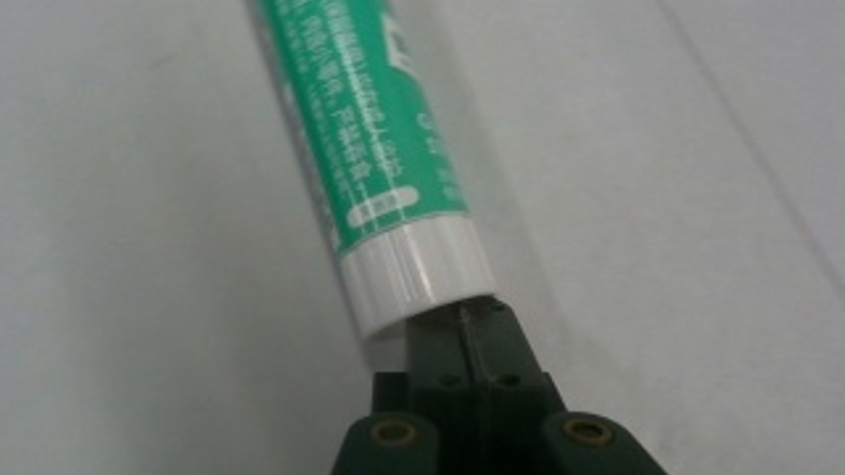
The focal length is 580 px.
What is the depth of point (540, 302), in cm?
11.0
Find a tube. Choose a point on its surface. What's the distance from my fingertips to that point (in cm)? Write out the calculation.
Where the fingertips would meet: pixel (448, 352), depth ≈ 11.2 cm
Tube: pixel (373, 138), depth ≈ 10.8 cm
Forward = object depth - fingertip depth = 10.8 - 11.2 = -0.4 cm
Right of the fingertips ≈ -1.4 cm
Down from the fingertips ≈ -4.0 cm
Distance = √(forward² + right² + down²) = √((-0.4)² + (-1.4)² + (-4.0)²) = 4.3 cm
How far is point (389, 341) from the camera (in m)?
0.111
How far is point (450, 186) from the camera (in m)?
0.110
